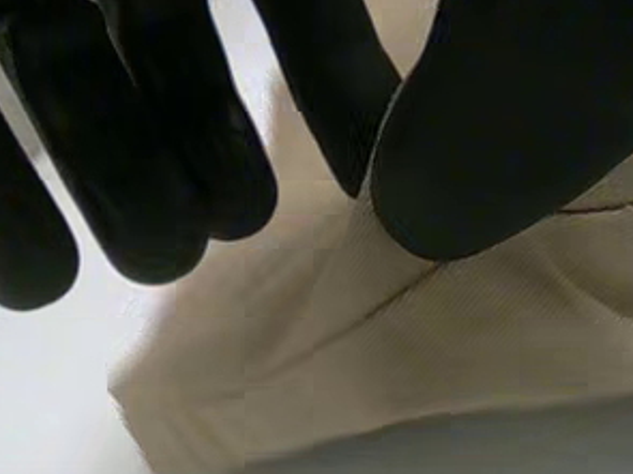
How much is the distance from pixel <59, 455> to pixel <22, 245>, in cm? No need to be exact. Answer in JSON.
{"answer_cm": 15}
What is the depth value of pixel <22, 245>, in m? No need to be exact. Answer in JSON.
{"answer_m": 0.12}
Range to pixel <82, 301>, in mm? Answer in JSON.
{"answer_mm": 335}
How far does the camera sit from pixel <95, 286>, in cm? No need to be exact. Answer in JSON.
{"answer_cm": 34}
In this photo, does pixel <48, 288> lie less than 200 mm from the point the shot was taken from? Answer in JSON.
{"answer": true}
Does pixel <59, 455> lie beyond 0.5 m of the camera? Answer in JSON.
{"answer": false}
